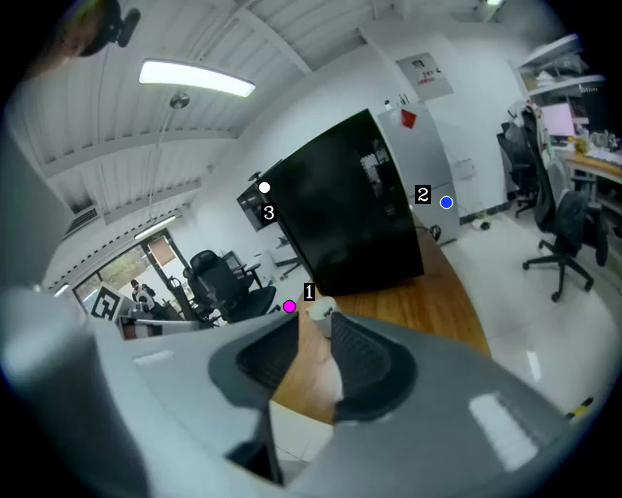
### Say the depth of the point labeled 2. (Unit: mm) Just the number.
1136

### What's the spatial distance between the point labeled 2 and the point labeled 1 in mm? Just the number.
2160

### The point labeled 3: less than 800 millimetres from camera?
yes

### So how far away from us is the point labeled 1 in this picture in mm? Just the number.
1803

